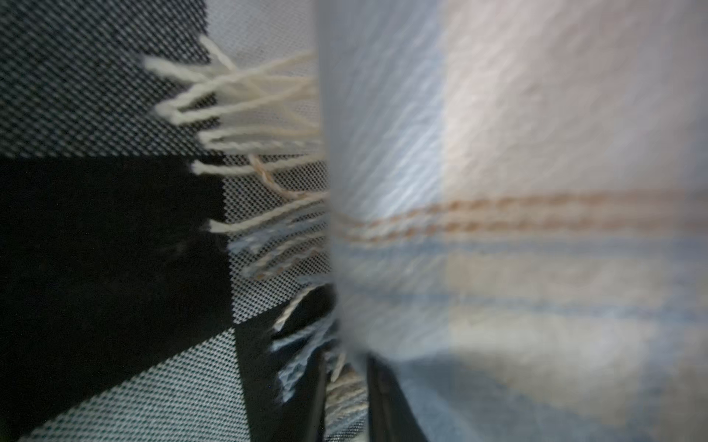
<question>Could you tell me the side and height adjustment to line the gripper up with the cloth at (514, 120)?
Options: left: 0.033 m, up: 0.082 m | right: 0.033 m, up: 0.082 m | right: 0.033 m, down: 0.082 m | left: 0.033 m, down: 0.082 m</question>
<answer>right: 0.033 m, up: 0.082 m</answer>
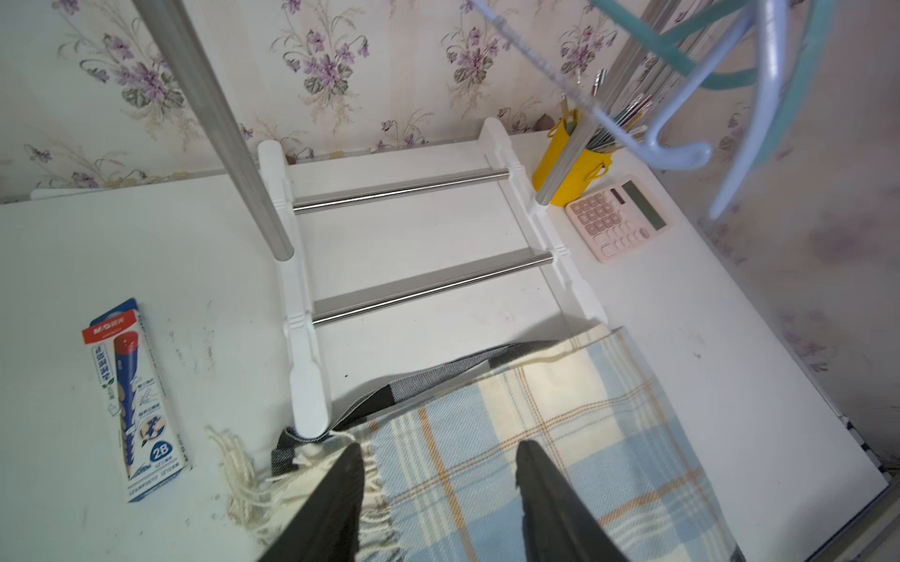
<question>Could you tell me the side and height adjustment to line the gripper up with the pencil box at (154, 457)?
Options: left: 0.280 m, up: 0.195 m | right: 0.280 m, up: 0.195 m | right: 0.280 m, down: 0.195 m | left: 0.280 m, down: 0.195 m</question>
<answer>left: 0.280 m, down: 0.195 m</answer>
